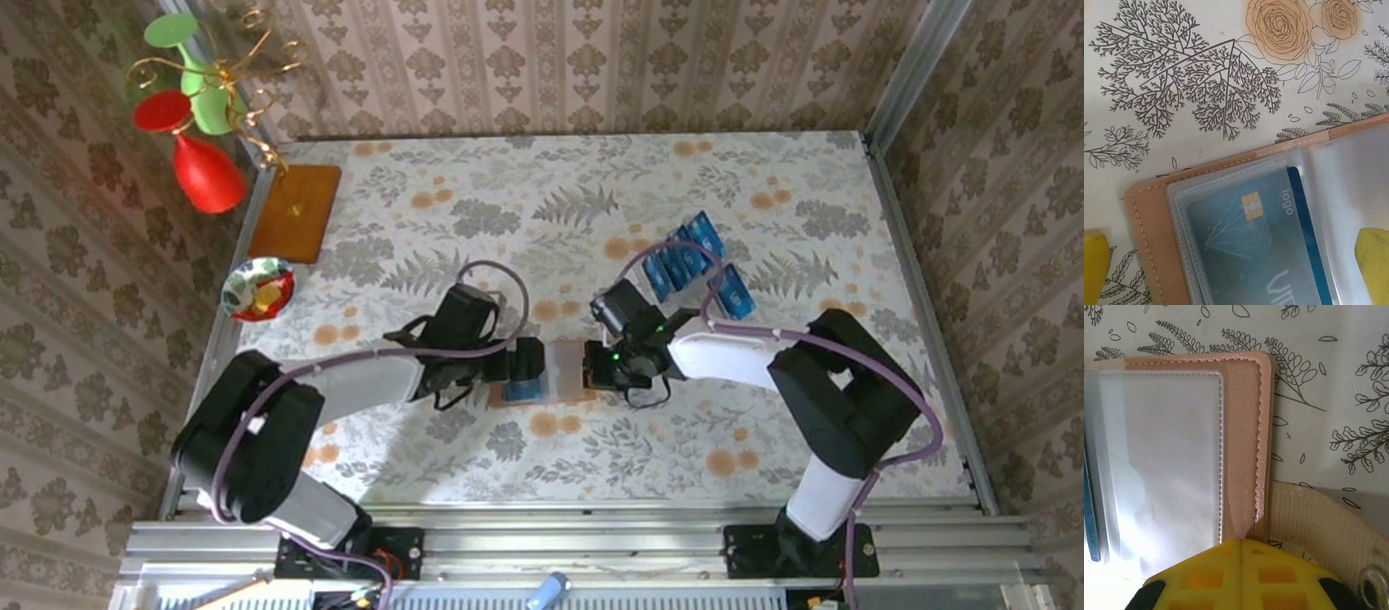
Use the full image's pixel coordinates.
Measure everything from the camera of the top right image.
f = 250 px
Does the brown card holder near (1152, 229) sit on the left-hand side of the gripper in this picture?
Yep
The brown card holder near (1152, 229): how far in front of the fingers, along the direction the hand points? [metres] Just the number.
0.008
